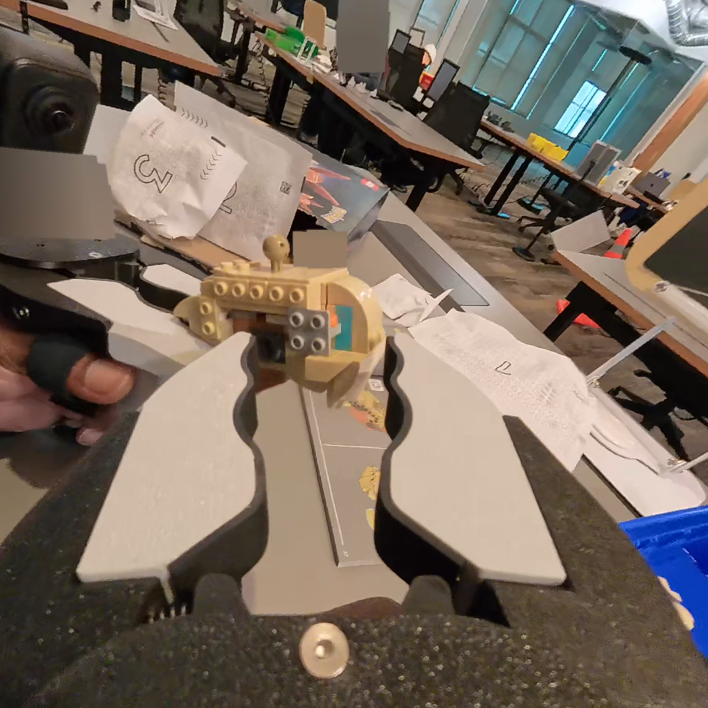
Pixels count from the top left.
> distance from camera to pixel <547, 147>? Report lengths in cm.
446.2
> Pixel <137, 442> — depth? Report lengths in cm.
8.0
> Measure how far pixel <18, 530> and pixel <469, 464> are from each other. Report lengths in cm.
8.0
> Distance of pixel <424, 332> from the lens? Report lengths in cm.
50.8
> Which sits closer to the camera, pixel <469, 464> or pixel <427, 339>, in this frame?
pixel <469, 464>
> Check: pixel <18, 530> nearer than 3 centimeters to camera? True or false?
False
